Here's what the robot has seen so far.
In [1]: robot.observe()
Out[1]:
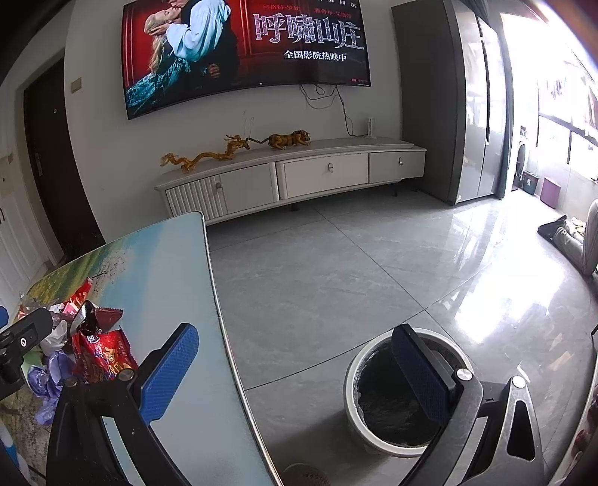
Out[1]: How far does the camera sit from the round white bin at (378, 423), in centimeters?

40.2

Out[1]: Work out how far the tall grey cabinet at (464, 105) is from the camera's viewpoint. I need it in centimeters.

92.2

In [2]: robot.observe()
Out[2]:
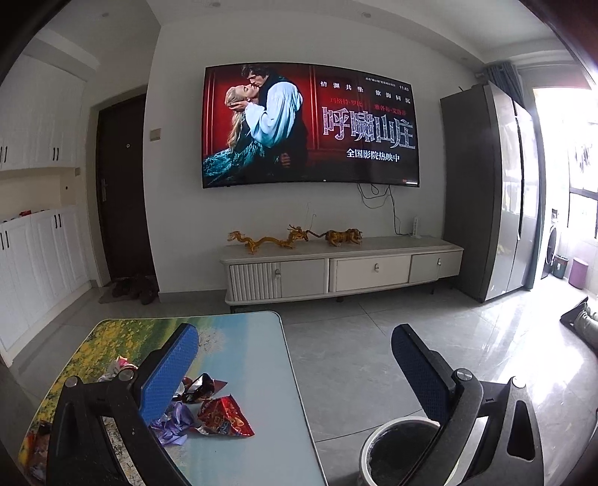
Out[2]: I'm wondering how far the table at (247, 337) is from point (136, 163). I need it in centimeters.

220.8

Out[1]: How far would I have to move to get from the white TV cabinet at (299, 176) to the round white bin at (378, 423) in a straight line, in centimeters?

116.8

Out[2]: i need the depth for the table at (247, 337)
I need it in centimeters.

50.6

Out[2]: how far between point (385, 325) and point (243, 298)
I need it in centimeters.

86.6

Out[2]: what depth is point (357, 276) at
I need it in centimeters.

141.8

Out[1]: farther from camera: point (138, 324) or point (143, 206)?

point (143, 206)

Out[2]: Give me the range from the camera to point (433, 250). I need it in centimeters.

145.2

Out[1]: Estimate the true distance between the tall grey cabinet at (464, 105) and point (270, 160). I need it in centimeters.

132.7

